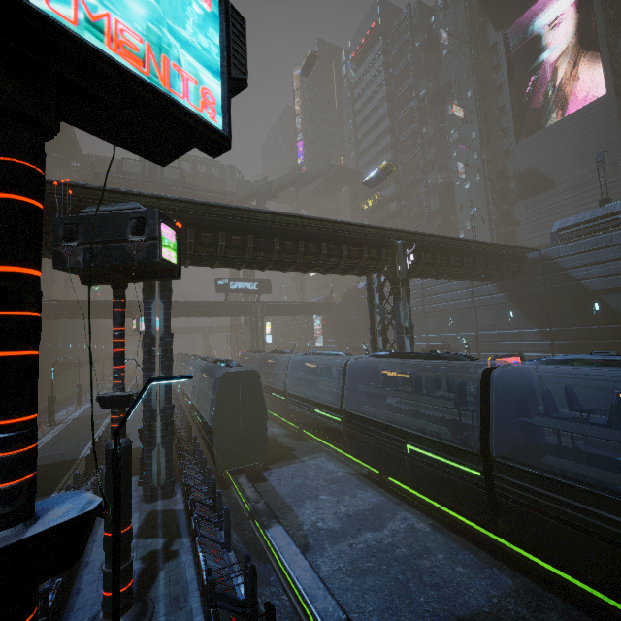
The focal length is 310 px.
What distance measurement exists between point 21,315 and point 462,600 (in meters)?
11.6

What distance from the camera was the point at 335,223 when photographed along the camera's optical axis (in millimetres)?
16359

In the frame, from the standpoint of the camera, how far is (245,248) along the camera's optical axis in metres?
15.0

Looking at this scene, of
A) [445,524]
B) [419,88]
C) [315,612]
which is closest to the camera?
[315,612]

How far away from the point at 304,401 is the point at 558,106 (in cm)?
6181

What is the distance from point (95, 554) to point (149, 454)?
3.49 meters

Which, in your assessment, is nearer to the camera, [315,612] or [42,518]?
[42,518]

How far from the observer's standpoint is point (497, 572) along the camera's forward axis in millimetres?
9180

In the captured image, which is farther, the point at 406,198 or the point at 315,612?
the point at 406,198

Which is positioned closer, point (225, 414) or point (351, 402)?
point (225, 414)

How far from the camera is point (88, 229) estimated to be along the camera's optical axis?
7312mm

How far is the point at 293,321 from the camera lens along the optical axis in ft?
220

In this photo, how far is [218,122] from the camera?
274cm

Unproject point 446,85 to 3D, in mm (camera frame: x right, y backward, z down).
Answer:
(20636, -47000, -34002)

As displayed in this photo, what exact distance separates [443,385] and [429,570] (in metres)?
25.1

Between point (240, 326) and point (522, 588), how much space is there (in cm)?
6009

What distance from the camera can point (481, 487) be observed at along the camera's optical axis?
977 cm

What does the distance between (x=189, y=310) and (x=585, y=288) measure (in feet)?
133

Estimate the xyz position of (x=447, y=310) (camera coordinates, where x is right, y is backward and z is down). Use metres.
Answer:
(13.98, -31.62, -0.05)

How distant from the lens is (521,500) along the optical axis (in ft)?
28.5

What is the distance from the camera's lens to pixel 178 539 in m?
9.87

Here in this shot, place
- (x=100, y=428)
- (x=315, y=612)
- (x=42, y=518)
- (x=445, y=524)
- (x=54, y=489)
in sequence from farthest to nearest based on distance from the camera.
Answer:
(x=100, y=428)
(x=54, y=489)
(x=445, y=524)
(x=315, y=612)
(x=42, y=518)

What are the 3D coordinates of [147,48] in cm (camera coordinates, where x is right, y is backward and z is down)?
(-117, -224, -189)
